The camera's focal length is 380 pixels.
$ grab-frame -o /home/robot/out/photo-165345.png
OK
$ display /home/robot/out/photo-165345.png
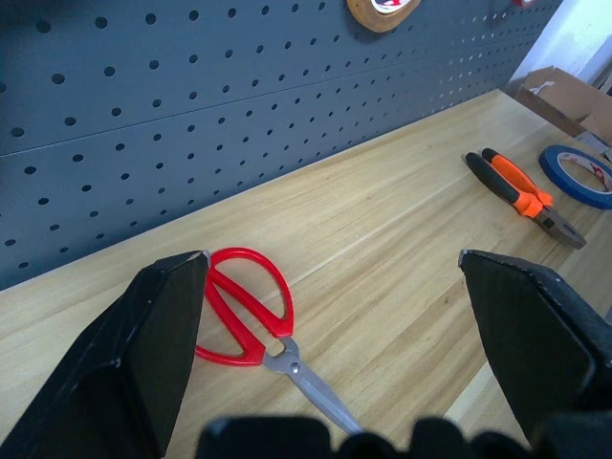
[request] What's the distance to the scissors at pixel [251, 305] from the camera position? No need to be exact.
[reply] 11 inches.
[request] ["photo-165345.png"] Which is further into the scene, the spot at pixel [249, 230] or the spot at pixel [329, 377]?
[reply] The spot at pixel [249, 230].
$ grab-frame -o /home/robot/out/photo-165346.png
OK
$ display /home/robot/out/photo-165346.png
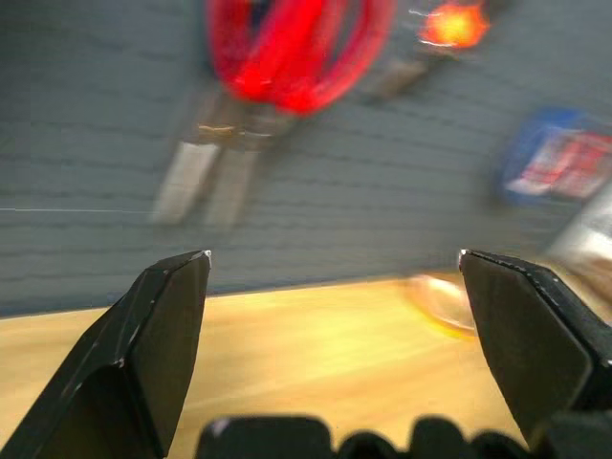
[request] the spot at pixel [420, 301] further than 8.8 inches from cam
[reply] Yep.
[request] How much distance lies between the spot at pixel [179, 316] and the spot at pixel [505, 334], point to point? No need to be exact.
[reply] 3 inches.
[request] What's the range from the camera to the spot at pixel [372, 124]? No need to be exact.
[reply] 12 inches.
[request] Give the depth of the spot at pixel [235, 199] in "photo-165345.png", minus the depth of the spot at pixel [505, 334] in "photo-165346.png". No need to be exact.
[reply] 10 inches.
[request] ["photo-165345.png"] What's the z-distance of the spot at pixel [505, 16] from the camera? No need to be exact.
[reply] 18 inches.
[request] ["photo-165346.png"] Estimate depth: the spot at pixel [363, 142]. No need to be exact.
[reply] 13 inches.
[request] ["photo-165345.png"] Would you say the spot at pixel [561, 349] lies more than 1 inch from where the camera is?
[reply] Yep.
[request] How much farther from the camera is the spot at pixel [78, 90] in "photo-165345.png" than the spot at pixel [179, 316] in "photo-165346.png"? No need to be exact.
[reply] 4 inches.
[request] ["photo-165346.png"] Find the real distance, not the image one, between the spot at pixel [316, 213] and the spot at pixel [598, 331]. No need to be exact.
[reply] 12 inches.
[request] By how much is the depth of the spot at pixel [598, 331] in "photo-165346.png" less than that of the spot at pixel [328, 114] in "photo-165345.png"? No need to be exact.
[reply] 11 inches.
